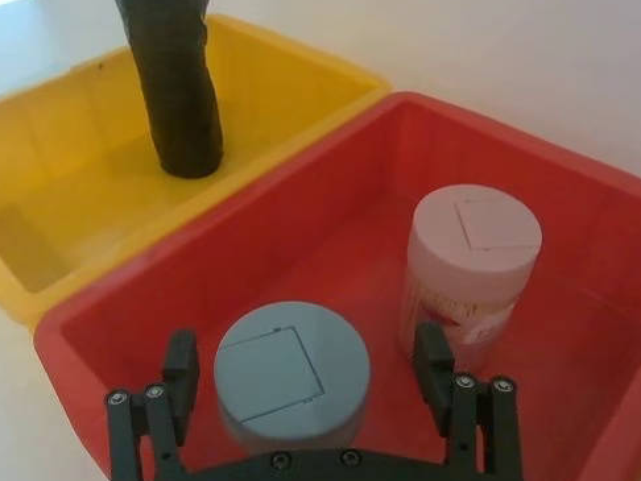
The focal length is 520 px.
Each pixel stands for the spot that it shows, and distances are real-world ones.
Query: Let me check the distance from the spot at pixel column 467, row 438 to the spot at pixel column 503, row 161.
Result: 18.5 centimetres.
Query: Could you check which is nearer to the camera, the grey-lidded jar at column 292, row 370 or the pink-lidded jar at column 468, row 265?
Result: The grey-lidded jar.
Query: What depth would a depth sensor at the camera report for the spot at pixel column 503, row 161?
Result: 28.7 centimetres.
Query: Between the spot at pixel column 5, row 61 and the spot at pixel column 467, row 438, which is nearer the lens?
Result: The spot at pixel column 467, row 438.
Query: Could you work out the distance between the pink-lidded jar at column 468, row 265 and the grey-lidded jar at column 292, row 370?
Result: 7.9 centimetres.
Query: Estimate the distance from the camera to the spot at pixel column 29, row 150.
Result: 33.6 centimetres.
